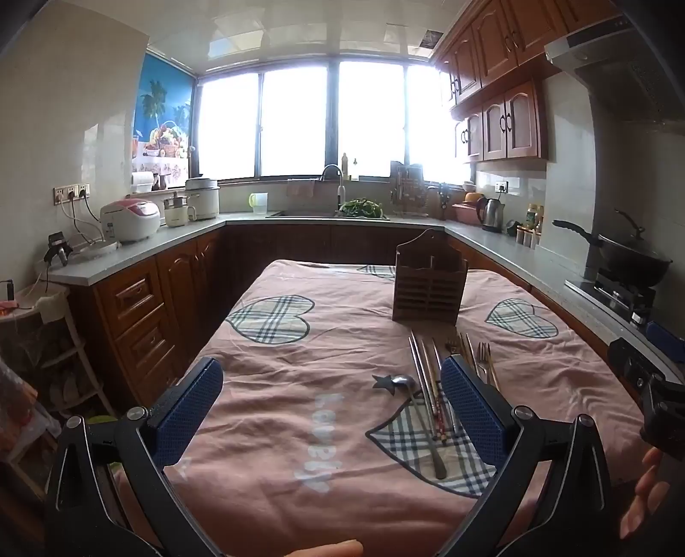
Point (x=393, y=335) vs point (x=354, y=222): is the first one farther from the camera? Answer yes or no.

No

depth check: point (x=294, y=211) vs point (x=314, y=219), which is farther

Point (x=294, y=211)

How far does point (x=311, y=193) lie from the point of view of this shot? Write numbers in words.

Seven feet

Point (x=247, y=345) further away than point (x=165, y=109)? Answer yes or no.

No

